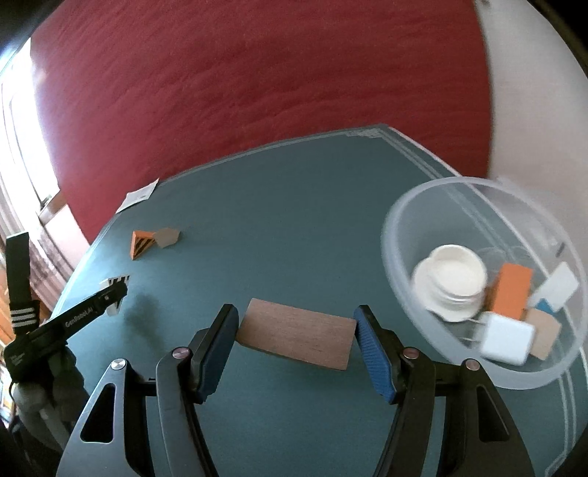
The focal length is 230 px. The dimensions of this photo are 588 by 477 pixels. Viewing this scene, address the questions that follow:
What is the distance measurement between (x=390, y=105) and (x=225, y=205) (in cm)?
52.1

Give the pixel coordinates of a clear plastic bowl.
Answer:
(421, 310)

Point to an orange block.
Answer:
(509, 291)

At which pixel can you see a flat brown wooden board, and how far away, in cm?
[295, 337], 10.8 cm

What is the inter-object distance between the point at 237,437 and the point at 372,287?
0.152m

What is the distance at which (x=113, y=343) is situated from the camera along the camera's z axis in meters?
0.178

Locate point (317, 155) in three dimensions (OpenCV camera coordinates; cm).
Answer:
(4.3, -17.5, 40.0)

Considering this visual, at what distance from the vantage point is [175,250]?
277 millimetres

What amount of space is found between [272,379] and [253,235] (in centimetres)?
16.6

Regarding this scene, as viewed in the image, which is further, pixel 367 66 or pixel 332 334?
pixel 367 66

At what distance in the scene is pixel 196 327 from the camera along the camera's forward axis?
180mm

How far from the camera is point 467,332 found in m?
0.118

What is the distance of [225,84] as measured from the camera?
1.467 ft

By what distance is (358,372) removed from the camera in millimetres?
126

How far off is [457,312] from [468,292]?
0.017 metres

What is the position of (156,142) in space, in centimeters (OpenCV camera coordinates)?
(-40.3, -30.7, 51.5)

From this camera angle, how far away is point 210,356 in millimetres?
74

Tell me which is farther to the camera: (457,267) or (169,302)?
(169,302)

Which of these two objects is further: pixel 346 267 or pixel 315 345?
pixel 346 267

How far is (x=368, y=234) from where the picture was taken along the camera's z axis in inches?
8.59
